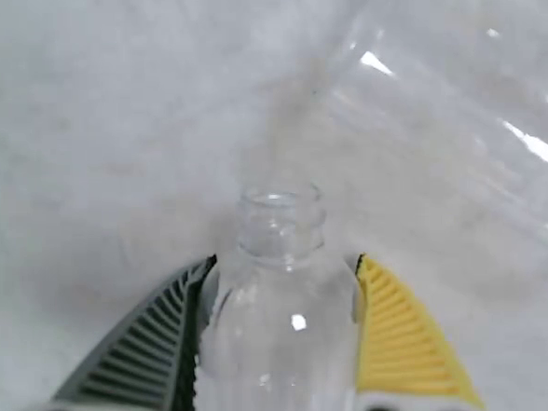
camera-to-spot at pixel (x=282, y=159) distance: 123 millimeters
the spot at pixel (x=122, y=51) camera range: 115 millimeters
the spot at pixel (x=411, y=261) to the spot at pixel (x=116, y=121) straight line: 98 millimeters
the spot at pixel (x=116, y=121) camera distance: 120 millimeters
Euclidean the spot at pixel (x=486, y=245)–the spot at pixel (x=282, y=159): 68 millimeters
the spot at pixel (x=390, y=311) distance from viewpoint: 124 millimeters
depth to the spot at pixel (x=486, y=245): 130 millimeters
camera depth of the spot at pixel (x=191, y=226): 129 millimeters
